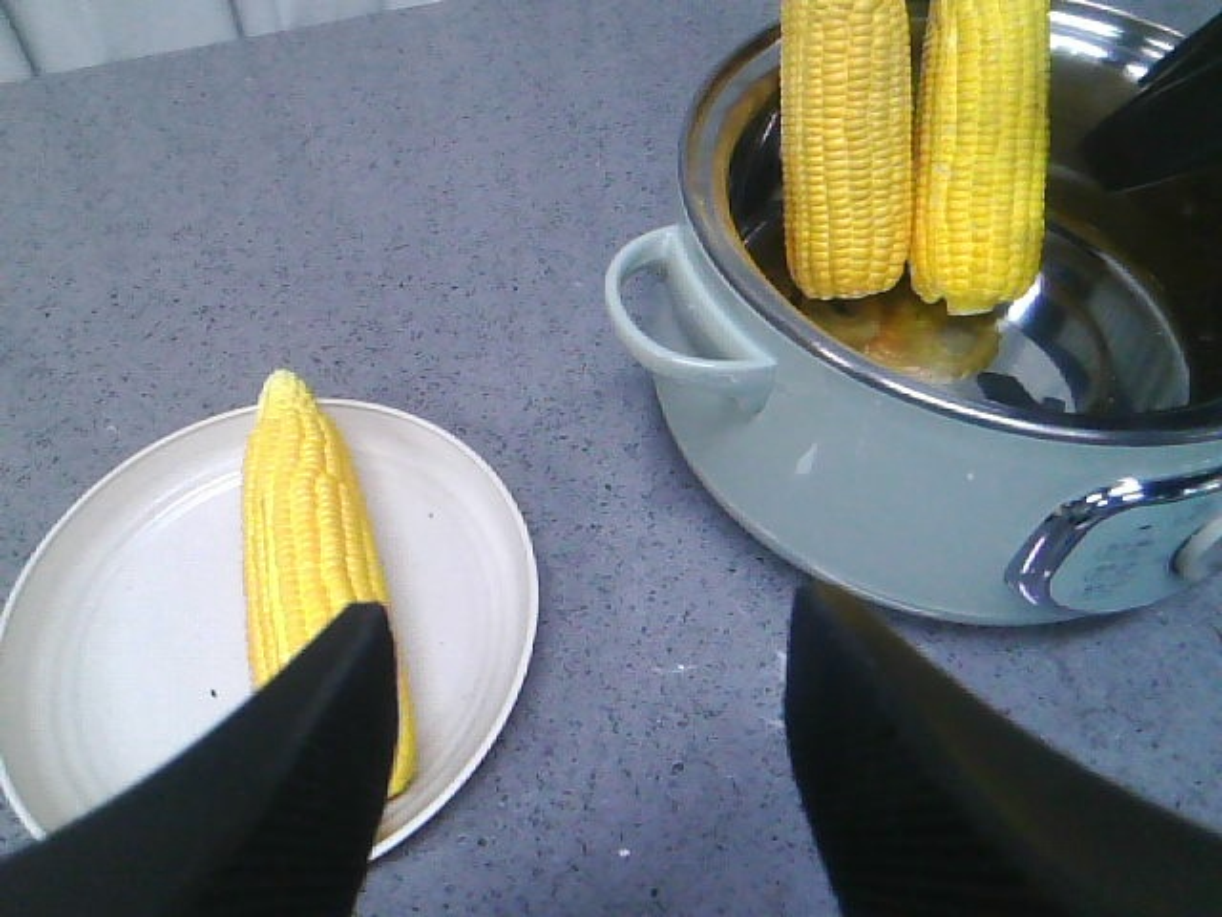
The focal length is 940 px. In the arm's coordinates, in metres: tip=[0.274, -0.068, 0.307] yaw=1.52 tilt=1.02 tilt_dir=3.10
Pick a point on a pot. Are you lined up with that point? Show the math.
Pot: pixel (1041, 486)
Where the gripper would land, going straight down: below the picture
Offset right in the picture ≈ 0.135 m
Offset up in the picture ≈ 0.103 m
Picture right, in the arm's axes = (cos(yaw), sin(yaw)) = (cos(1.52), sin(1.52)) = (0.051, 0.999)
Picture up, in the arm's axes = (-sin(yaw), cos(yaw)) = (-0.999, 0.051)
Move = offset right · picture right + offset up · picture up = 0.135 · (0.051, 0.999) + 0.103 · (-0.999, 0.051) = (-0.096, 0.140) m
New position = tip + move = (0.274, -0.068) + (-0.096, 0.140) = (0.178, 0.072) m
Length of the move = √((-0.096)² + 0.140²) = 0.170 m
Lined up (within 0.02 m)? 0.170 ≥ 0.02, so no
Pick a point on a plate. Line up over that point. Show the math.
Plate: pixel (125, 610)
Where the gripper would land, going straight down: below the picture
Offset right in the picture ≈ -0.181 m
Offset up in the picture ≈ 0.114 m
Picture right, in the arm's axes = (cos(yaw), sin(yaw)) = (cos(1.52), sin(1.52)) = (0.051, 0.999)
Picture up, in the arm's axes = (-sin(yaw), cos(yaw)) = (-0.999, 0.051)
Move = offset right · picture right + offset up · picture up = -0.181 · (0.051, 0.999) + 0.114 · (-0.999, 0.051) = (-0.123, -0.175) m
New position = tip + move = (0.274, -0.068) + (-0.123, -0.175) = (0.151, -0.243) m
Length of the move = √((-0.123)² + (-0.175)²) = 0.214 m
Lined up already (within 0.02 m)? 0.214 ≥ 0.02, so no
